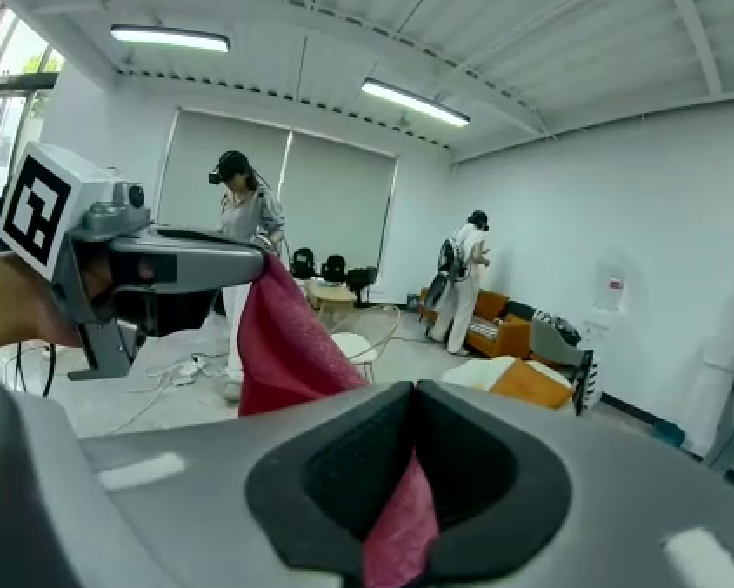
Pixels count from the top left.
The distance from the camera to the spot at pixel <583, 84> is 1.28m.
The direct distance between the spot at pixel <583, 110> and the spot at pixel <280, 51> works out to 3.03m.
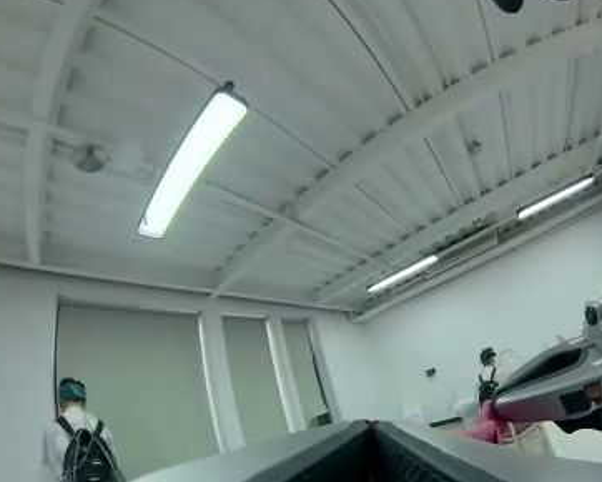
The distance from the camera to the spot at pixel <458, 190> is 2.39m.
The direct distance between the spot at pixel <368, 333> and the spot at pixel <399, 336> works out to 0.67m.
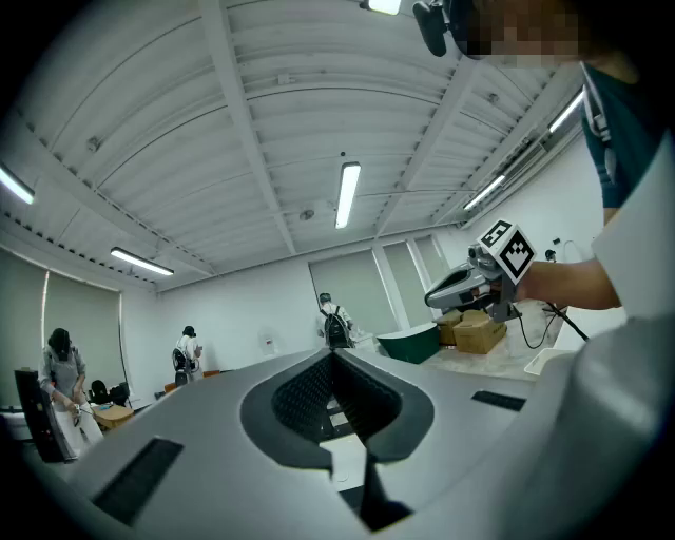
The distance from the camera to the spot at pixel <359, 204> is 2.39m.
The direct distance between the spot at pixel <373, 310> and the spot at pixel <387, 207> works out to 2.04m.
